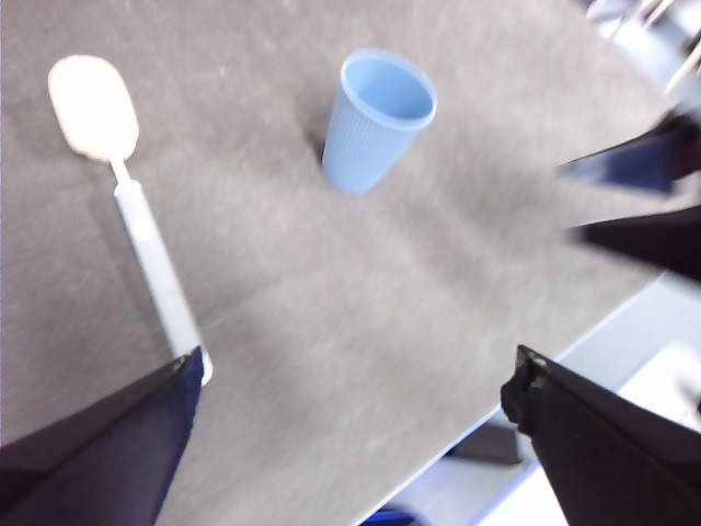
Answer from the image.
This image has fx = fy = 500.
If you rotated the image a full 360 degrees, which side of the cup at column 386, row 98 would the brush handle at column 179, row 323 be on, left or right?
Options: left | right
left
Is a rightward move in the image the correct choice for getting from the brush handle at column 179, row 323 to the cup at column 386, row 98?
Options: yes | no
yes
